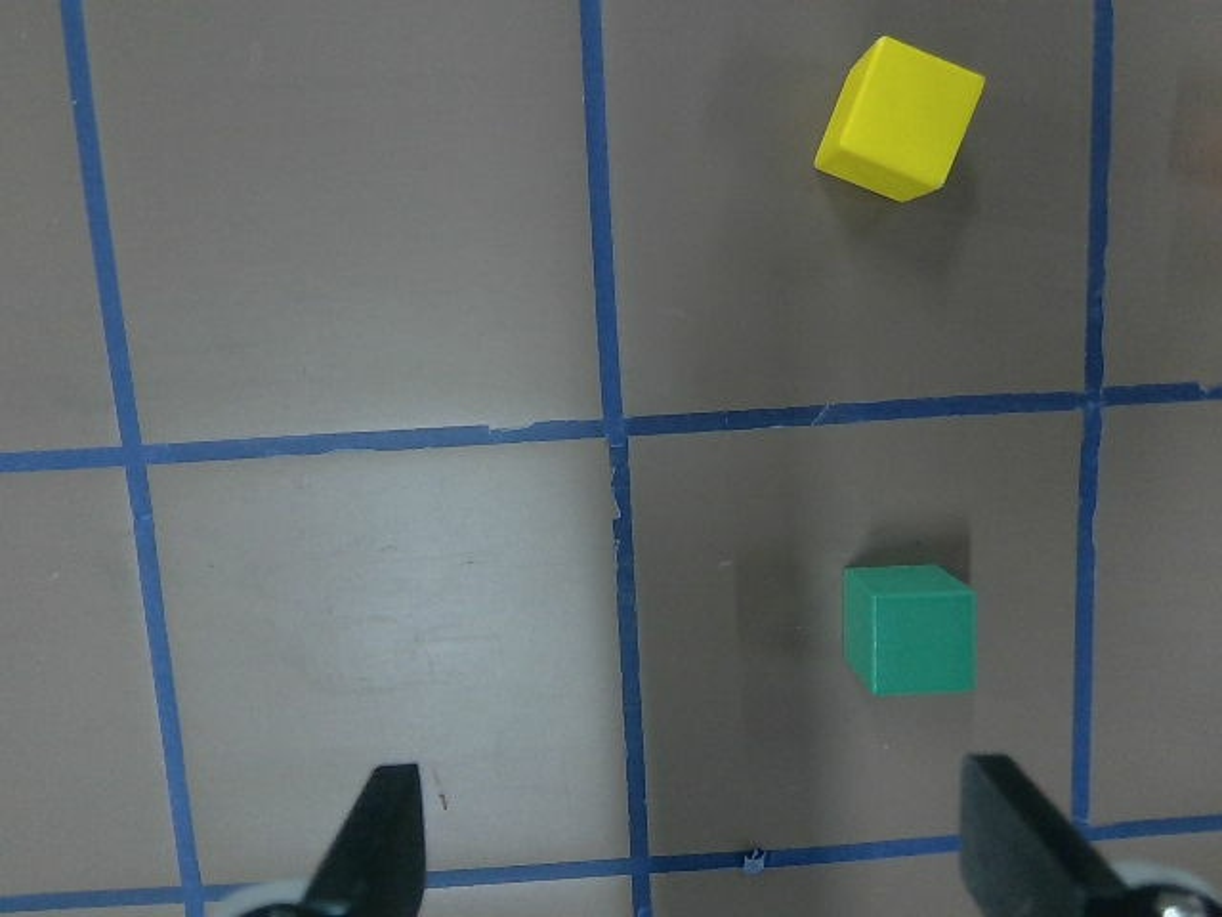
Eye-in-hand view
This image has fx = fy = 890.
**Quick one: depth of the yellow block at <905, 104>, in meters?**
0.378 meters

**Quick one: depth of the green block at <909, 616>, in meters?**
0.410 meters

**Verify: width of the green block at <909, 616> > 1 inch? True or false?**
True

